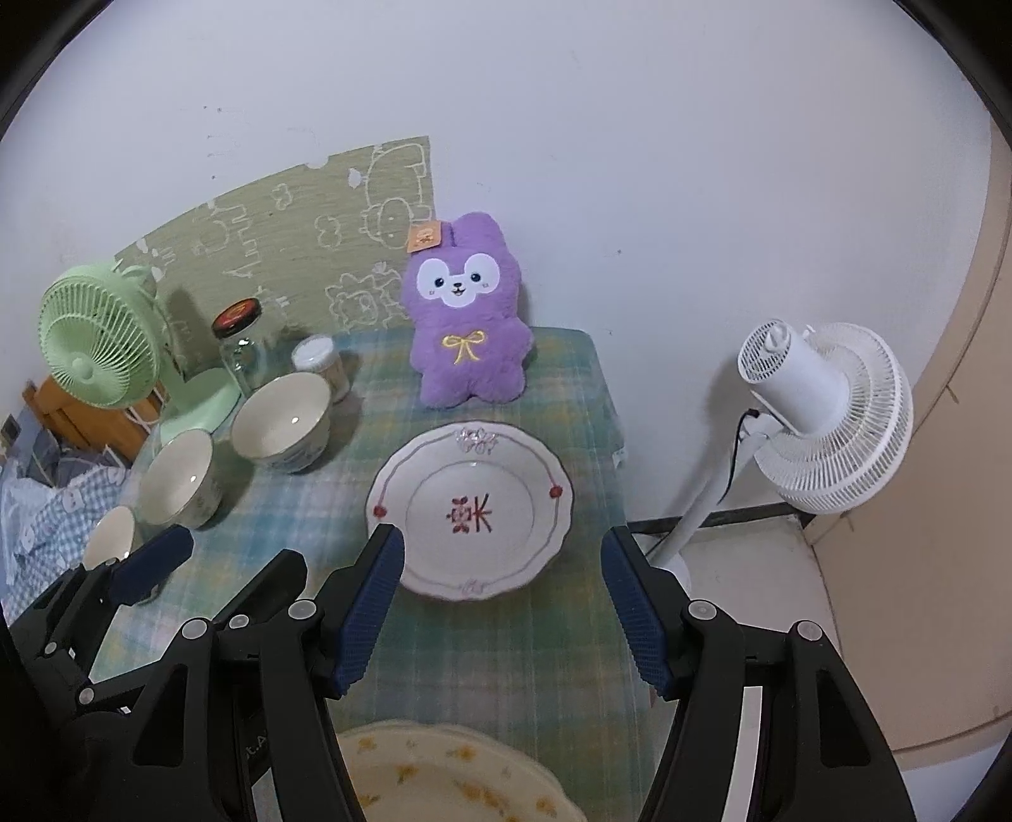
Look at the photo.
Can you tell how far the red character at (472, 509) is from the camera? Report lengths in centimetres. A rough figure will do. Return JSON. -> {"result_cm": 34}
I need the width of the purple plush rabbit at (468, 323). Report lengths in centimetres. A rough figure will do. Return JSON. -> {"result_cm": 12}
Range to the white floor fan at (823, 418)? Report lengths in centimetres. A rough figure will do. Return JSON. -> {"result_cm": 38}
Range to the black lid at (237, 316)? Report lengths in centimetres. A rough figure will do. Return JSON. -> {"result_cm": 37}
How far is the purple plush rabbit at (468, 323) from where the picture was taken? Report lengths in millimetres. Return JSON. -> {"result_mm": 387}
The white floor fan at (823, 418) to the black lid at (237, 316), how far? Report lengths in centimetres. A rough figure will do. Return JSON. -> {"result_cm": 74}
